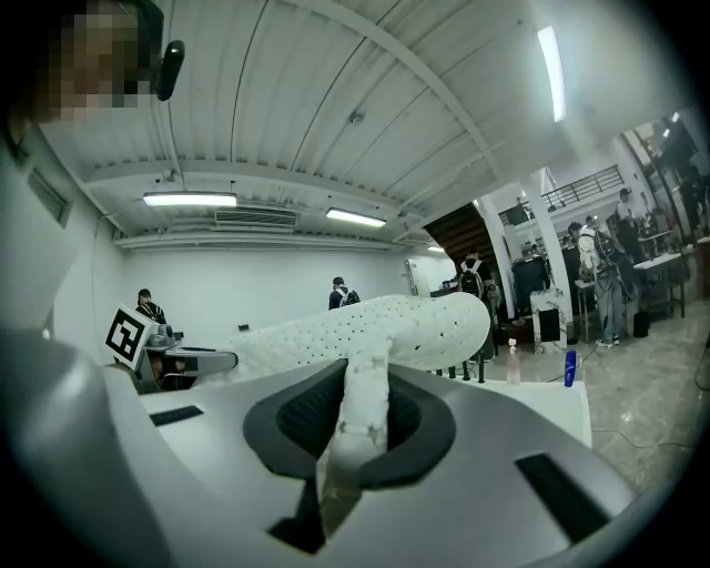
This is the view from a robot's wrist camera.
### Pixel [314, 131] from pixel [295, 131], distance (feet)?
0.6

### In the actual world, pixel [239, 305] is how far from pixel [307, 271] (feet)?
4.7

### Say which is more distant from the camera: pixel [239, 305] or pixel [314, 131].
pixel [239, 305]

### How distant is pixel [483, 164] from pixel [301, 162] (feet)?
8.8

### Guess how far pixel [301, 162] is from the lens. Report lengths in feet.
5.5

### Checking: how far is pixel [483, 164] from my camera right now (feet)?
6.4

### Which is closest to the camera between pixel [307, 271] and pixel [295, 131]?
pixel [295, 131]

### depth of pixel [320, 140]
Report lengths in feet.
4.7

